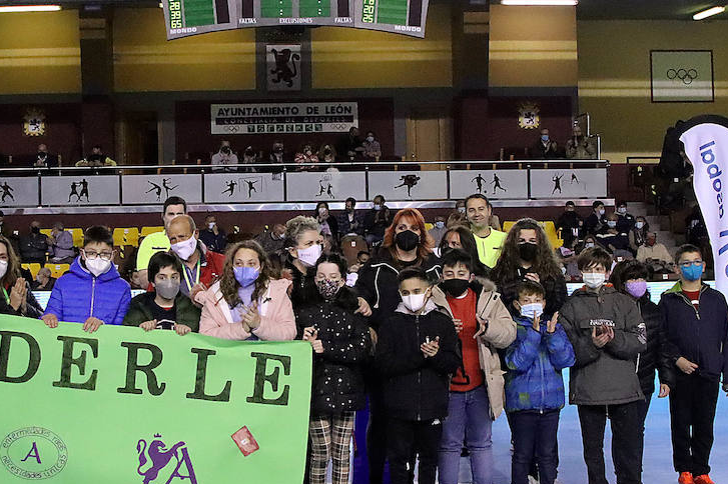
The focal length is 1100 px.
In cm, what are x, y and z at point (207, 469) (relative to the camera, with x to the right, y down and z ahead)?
(-89, 130, 629)

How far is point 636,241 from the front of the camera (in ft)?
74.2

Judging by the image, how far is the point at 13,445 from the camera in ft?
20.6

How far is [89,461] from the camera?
6258 mm

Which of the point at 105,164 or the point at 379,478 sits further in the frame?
the point at 105,164

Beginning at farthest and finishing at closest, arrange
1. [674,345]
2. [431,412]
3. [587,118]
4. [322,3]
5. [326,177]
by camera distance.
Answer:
[587,118] → [326,177] → [322,3] → [674,345] → [431,412]

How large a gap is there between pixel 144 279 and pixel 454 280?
223 cm

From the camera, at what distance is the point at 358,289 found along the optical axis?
700 cm

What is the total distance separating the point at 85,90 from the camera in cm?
2900

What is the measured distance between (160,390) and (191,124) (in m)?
24.8

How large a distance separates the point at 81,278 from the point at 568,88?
2490cm

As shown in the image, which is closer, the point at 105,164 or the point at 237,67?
the point at 105,164

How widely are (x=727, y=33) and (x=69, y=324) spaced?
29.9 m

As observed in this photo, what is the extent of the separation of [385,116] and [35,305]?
24.2 metres

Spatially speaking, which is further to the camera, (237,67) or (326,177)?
(237,67)

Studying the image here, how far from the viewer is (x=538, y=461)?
6.89 m

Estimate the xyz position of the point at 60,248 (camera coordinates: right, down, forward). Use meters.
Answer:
(-5.89, 0.13, 21.13)

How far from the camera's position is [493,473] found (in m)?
8.19

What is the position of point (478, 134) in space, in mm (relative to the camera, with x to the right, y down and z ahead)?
(3048, -2892, 29817)

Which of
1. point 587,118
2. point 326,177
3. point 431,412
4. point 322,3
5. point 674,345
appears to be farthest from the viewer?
point 587,118

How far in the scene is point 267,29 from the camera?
3075 cm

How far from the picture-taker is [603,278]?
6.96 m

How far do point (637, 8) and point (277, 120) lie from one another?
10.5m
